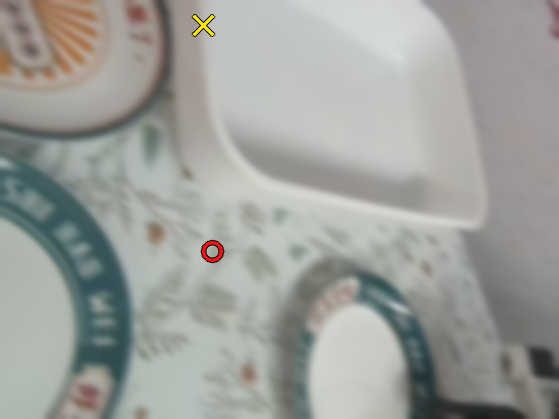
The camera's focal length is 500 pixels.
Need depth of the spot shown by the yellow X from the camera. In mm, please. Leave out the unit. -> 334
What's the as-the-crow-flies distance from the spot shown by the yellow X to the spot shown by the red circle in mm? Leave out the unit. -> 147
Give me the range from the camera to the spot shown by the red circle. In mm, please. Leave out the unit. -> 380
